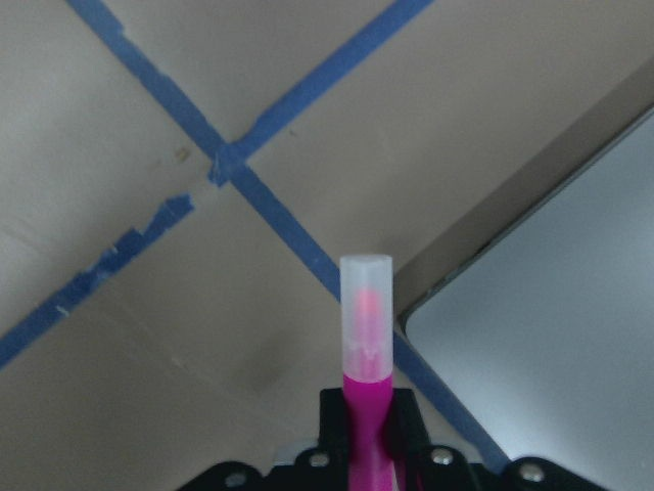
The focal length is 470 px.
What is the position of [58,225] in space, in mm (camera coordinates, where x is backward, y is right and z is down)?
(-190, -109, -9)

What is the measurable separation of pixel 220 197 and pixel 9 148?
0.269 ft

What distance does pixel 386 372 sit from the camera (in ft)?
0.463

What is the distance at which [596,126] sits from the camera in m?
0.207

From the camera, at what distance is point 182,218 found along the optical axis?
0.195 metres

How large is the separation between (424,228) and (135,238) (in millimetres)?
122

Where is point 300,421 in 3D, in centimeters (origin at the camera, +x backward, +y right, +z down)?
(-21.6, -1.3, 7.9)

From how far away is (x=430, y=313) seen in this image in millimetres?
208

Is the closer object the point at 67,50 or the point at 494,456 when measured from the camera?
the point at 67,50

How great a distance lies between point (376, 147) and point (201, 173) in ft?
0.240

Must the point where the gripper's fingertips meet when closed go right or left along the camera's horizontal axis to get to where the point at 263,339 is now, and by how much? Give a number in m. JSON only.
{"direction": "left", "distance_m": 0.042}

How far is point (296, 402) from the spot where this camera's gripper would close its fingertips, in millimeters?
62

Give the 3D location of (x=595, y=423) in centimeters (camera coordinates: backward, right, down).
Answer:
(-22.7, 12.8, 8.5)

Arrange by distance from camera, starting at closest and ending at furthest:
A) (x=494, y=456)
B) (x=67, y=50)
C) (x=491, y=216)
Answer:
(x=67, y=50) → (x=491, y=216) → (x=494, y=456)

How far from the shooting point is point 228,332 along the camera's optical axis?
0.673ft

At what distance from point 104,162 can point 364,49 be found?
0.372 feet

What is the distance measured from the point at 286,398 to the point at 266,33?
6.09 inches

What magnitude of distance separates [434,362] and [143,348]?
0.127m

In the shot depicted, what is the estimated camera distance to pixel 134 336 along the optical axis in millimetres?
201

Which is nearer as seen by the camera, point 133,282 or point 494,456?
point 133,282

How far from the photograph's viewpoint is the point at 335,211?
202 mm

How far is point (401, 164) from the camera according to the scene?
20.2 centimetres

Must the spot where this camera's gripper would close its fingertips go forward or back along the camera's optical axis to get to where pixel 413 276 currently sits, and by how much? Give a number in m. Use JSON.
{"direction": "forward", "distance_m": 0.050}

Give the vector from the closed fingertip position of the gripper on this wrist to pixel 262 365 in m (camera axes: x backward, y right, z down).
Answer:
(-0.049, -0.042, -0.005)

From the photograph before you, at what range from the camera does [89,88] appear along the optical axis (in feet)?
0.600

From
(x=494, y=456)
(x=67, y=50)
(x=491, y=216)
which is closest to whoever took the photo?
(x=67, y=50)

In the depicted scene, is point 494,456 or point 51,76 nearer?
point 51,76
